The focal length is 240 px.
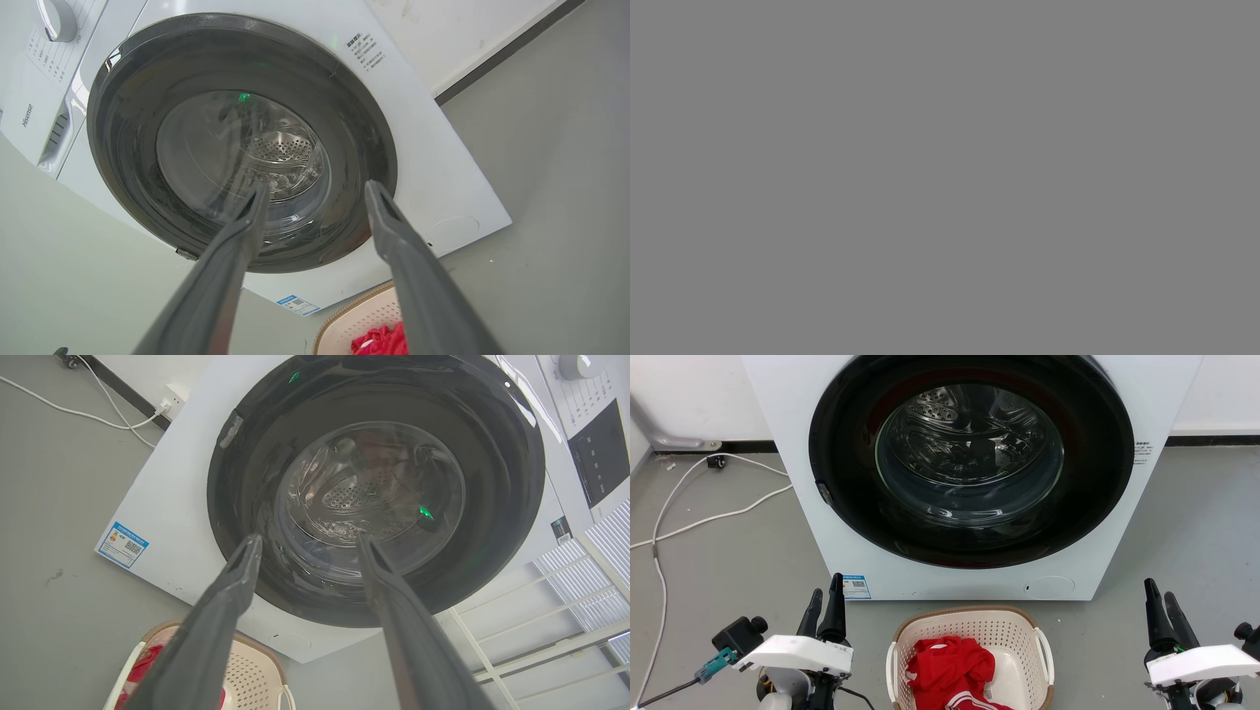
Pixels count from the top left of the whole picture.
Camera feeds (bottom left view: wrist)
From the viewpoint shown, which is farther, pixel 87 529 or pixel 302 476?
pixel 87 529

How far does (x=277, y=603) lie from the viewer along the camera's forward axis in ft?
1.565

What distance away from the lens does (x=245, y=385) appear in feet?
0.976

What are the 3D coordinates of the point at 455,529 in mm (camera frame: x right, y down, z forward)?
(234, 8, 394)

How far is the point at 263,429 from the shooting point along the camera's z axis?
31.0cm

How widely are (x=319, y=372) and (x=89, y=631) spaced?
1.913ft

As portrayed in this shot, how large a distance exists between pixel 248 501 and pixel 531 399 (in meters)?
0.421

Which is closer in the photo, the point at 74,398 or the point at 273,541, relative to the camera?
the point at 273,541

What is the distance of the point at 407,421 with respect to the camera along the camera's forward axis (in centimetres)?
30.9

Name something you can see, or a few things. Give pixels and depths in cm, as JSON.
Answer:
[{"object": "basket", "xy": [250, 676], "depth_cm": 52.8}]

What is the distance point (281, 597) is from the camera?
474mm

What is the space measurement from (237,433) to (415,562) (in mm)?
375

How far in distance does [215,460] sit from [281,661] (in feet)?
1.967

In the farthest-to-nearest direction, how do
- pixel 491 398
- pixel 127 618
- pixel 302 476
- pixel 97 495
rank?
pixel 97 495 → pixel 127 618 → pixel 302 476 → pixel 491 398

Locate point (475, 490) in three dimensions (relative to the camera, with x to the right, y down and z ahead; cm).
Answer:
(23.8, -5.1, 34.8)

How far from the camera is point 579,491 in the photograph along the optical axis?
409mm

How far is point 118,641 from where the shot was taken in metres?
0.447

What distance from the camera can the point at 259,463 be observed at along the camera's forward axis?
1.119ft
